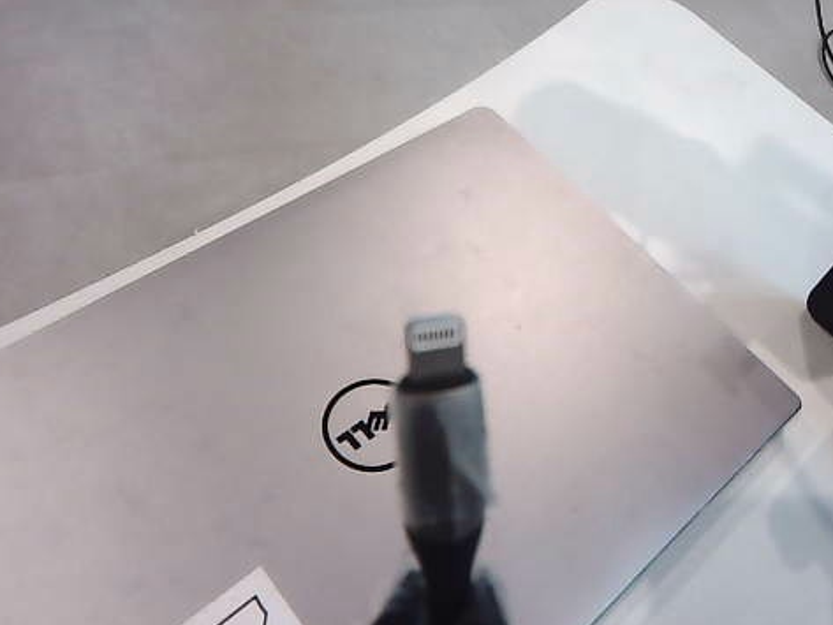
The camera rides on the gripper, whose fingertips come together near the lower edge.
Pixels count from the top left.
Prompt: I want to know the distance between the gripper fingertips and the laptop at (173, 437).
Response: ~24.7 cm

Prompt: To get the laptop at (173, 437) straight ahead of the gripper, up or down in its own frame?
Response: down

